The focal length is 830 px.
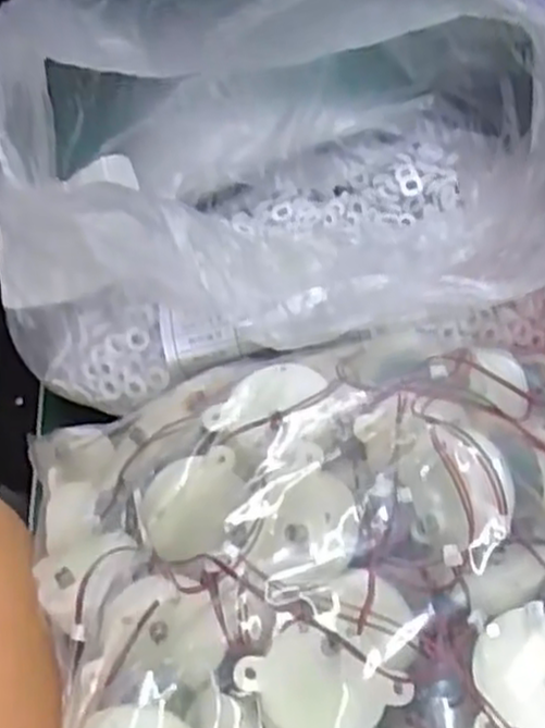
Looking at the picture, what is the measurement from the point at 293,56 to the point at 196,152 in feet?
0.28

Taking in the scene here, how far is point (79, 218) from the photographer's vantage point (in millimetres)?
300

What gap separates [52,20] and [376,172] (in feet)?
0.56

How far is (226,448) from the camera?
0.786ft

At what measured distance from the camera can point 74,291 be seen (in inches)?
13.04

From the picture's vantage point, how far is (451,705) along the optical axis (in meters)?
0.22

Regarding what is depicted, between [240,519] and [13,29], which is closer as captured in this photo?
[240,519]

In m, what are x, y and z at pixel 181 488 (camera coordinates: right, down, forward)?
(-0.026, 0.035, 0.236)

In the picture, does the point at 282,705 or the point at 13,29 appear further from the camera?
the point at 13,29

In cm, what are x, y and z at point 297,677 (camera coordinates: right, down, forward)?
(0.6, 7.9, 20.5)

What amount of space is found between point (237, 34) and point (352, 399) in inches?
4.24

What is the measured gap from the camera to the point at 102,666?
0.705 feet

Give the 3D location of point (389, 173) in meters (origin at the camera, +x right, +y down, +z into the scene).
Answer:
(0.051, -0.082, 0.365)

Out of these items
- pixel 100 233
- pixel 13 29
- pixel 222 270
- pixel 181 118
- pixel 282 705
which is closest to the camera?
pixel 282 705

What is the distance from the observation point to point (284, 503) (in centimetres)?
21.3

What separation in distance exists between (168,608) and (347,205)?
207 mm

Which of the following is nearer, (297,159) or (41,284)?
(41,284)

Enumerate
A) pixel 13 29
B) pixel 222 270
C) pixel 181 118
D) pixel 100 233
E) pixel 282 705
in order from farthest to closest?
pixel 181 118 > pixel 100 233 > pixel 222 270 > pixel 13 29 > pixel 282 705

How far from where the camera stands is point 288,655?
206 millimetres

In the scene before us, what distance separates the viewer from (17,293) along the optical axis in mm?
331

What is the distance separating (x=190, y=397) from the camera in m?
0.28

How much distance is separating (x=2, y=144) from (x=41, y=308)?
6.3 cm

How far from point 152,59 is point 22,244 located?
10.5cm
